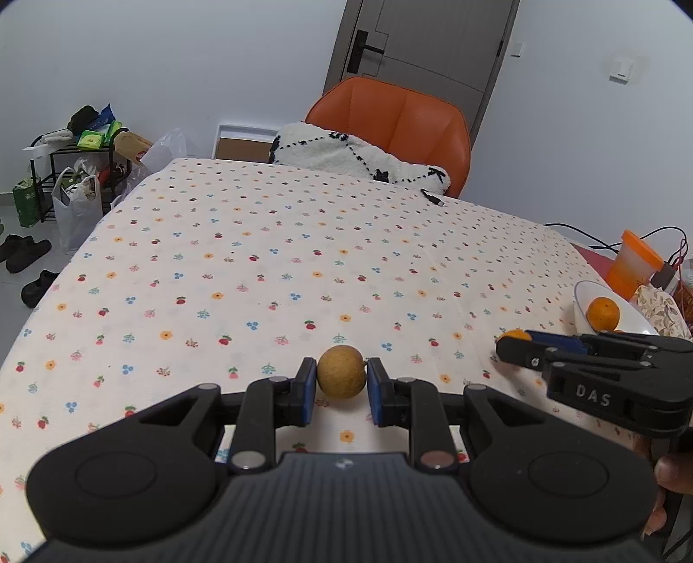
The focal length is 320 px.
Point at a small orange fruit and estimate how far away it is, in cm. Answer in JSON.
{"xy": [602, 315], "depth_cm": 27.0}
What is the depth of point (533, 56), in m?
1.06
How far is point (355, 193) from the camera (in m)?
0.41
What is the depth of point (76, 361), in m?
0.14
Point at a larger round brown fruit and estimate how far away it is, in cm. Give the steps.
Position in the image: (340, 366)
Opposite edges: (341, 345), (341, 398)
Apparent size = 398 - 345 = 53 px
Actual size ≈ 2.6 cm
Depth = focal length · actual size / apparent size = 320 · 2.6 / 53 = 15.7 cm
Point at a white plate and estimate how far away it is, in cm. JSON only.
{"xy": [588, 290], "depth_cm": 30.1}
